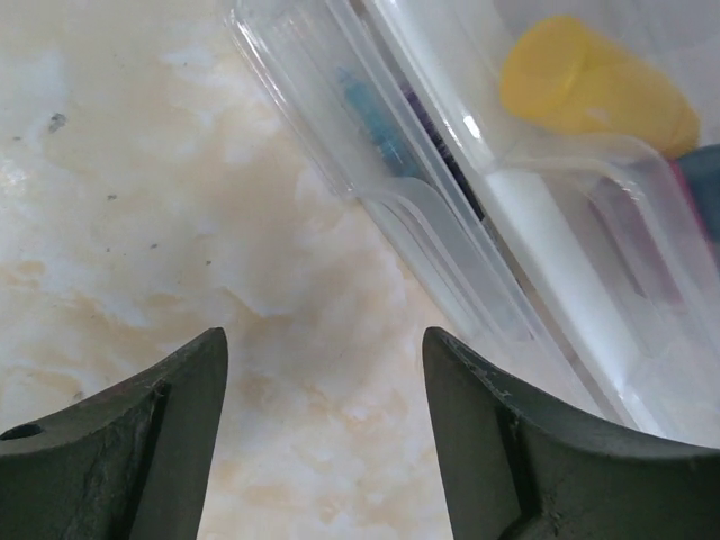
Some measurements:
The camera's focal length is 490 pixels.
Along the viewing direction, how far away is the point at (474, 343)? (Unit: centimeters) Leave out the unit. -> 21.3
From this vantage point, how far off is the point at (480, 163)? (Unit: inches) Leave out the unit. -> 4.7
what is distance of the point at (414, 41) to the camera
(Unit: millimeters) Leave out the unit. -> 107
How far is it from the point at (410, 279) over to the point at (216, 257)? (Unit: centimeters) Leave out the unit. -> 7.8
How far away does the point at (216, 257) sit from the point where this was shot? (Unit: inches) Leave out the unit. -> 6.4
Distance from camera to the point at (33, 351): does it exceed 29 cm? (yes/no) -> no
